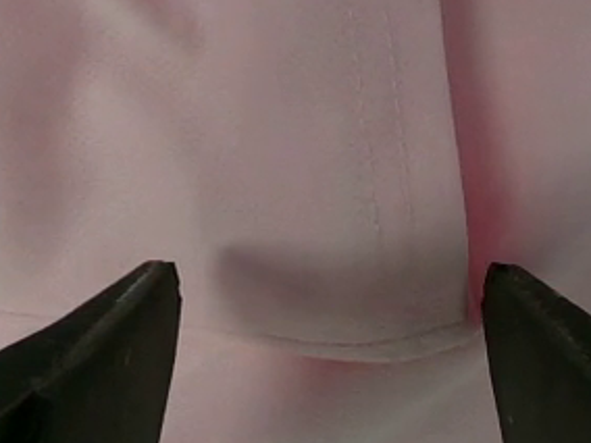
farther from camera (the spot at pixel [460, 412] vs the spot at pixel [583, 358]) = spot at pixel [460, 412]
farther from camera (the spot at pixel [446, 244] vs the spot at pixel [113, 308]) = spot at pixel [446, 244]
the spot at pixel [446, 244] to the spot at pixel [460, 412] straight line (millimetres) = 37
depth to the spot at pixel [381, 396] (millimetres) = 172
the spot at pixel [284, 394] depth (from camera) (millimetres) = 177
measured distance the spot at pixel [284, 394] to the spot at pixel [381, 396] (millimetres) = 21
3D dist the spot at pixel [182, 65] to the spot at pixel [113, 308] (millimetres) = 62
